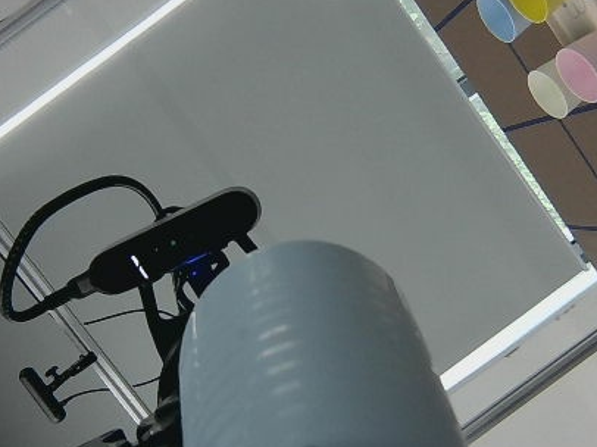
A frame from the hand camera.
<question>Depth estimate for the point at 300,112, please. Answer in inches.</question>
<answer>The range from the camera to the point at 300,112 is 99.1 inches.</answer>
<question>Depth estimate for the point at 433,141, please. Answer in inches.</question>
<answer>The range from the camera to the point at 433,141 is 101.0 inches.</answer>
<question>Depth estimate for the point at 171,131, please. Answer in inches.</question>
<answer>The range from the camera to the point at 171,131 is 97.5 inches.</answer>
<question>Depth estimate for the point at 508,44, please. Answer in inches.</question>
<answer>The range from the camera to the point at 508,44 is 44.7 inches.</answer>
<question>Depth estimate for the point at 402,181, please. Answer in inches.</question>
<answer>The range from the camera to the point at 402,181 is 101.0 inches.</answer>
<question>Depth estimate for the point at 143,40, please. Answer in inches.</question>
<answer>The range from the camera to the point at 143,40 is 96.4 inches.</answer>
